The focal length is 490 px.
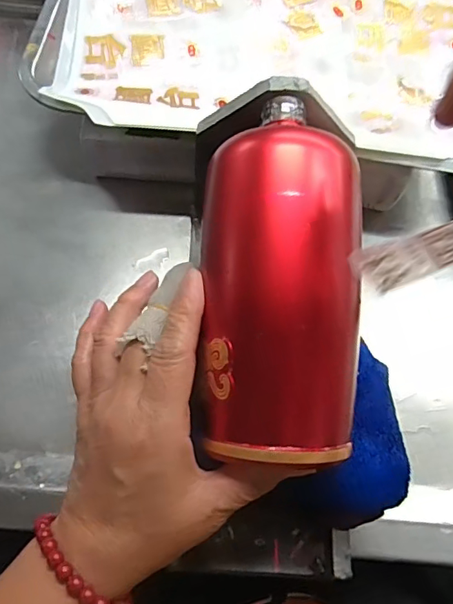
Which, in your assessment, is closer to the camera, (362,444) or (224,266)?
(224,266)

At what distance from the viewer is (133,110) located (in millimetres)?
328

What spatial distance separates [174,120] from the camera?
1.074ft

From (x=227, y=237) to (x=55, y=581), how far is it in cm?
18.2

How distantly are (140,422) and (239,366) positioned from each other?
0.052 metres

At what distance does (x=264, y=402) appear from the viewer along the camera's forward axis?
22.6cm

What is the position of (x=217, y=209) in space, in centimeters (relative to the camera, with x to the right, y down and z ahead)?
(-0.5, -4.8, 25.3)

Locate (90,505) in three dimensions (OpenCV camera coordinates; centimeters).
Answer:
(-6.6, 9.8, 23.5)

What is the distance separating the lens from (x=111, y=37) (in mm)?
375

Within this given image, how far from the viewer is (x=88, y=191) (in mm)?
383

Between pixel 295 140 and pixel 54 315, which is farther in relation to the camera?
pixel 54 315

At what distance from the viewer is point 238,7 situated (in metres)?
0.400

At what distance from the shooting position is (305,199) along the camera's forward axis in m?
0.247

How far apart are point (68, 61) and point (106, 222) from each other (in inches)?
4.81

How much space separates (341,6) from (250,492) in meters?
0.389

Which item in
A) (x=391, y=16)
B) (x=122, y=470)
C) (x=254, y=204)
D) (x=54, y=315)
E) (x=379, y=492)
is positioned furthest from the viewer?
(x=391, y=16)

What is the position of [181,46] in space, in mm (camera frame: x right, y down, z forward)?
(-36, -199, 381)

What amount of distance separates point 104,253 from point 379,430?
22.5 cm

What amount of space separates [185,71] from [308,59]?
0.098 metres

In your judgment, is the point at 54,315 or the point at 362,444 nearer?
the point at 362,444

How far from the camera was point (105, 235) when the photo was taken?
1.211ft

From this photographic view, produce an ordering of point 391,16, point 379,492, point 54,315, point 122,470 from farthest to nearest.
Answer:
point 391,16 > point 54,315 > point 379,492 > point 122,470

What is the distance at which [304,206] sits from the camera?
0.246 metres
